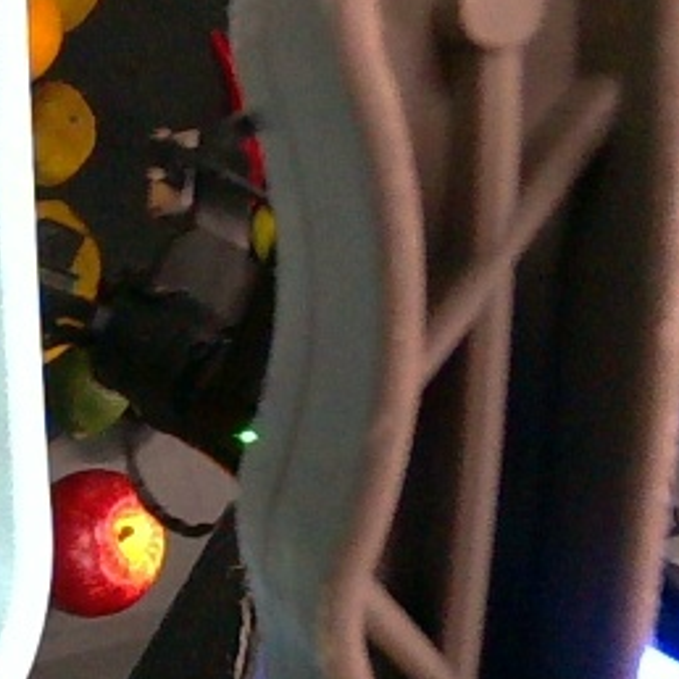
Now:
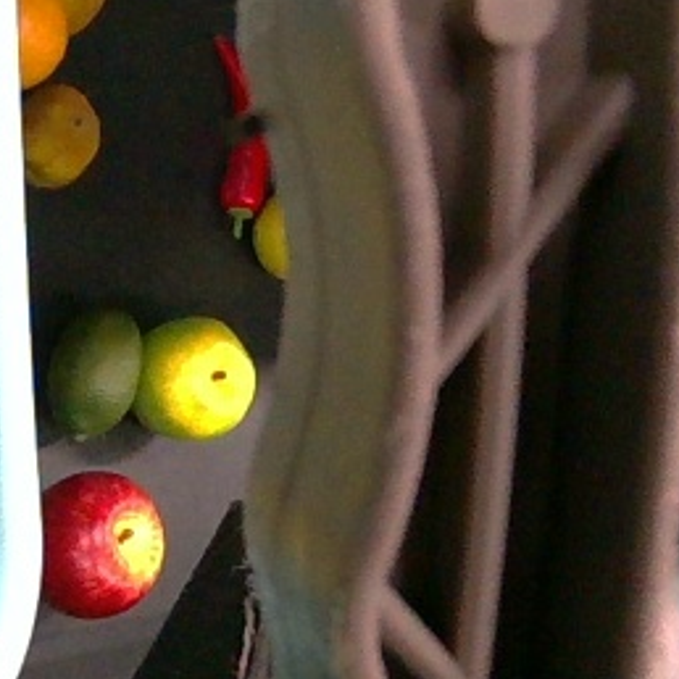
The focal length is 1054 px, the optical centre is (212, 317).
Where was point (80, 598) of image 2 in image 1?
[81, 596]
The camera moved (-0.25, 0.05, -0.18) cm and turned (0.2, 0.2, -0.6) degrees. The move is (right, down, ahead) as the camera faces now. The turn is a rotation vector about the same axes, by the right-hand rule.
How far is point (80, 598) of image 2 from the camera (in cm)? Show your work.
Same point in image 1: (81, 596)
Lens distortion: small
Corrected for the turn = (81, 596) rotated by (-0.2, -0.2, 0.6) degrees = (74, 599)
Shift in x = 74 - 80 = -6 px, too small to triangulate
Depth by eye ≈ 53.9 cm
